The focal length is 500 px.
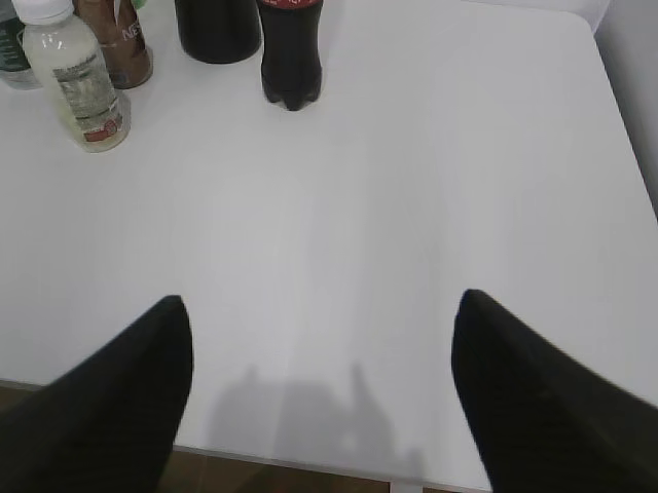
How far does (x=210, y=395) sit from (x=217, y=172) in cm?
19.8

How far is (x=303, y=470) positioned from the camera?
322 millimetres

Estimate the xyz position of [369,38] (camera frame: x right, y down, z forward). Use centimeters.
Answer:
(4.3, -21.1, 56.5)

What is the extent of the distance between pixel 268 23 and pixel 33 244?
264 mm

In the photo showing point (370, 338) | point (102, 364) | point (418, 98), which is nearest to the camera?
point (102, 364)

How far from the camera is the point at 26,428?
6.7cm

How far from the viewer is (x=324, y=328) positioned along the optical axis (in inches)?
14.61

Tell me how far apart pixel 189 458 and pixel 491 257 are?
26.6 cm

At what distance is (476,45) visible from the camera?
56.1 cm

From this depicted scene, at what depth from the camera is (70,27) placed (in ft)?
1.245

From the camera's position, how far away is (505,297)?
38.8cm

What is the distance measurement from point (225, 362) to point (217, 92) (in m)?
0.280

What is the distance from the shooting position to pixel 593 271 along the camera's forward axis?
0.403 meters

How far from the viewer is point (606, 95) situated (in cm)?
52.3

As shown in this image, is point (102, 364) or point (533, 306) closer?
point (102, 364)

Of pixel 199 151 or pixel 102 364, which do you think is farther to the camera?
pixel 199 151

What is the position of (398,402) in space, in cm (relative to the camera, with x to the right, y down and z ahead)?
(4.5, 11.8, 34.2)

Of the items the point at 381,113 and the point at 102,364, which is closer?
the point at 102,364

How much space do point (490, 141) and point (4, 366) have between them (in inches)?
17.18

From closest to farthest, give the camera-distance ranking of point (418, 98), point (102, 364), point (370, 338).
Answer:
1. point (102, 364)
2. point (370, 338)
3. point (418, 98)

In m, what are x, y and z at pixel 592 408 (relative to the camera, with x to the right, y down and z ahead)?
(0.036, 0.025, 0.070)

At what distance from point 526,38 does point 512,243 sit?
0.283 metres

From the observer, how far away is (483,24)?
0.583 meters
